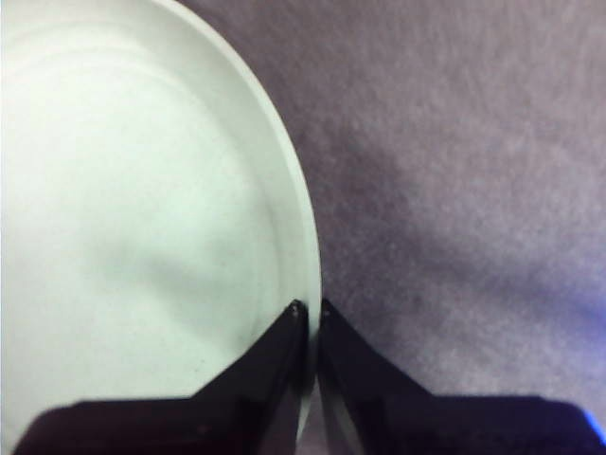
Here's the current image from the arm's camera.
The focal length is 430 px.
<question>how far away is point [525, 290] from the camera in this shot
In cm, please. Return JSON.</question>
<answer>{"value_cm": 13.4}</answer>
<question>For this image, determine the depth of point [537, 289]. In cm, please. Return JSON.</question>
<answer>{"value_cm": 13.3}</answer>
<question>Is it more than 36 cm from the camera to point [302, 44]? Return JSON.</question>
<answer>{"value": false}</answer>
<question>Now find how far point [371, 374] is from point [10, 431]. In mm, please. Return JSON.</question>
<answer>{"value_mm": 161}</answer>
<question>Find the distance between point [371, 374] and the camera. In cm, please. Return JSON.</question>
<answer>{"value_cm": 8.7}</answer>
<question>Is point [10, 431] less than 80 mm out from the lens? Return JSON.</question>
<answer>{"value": false}</answer>
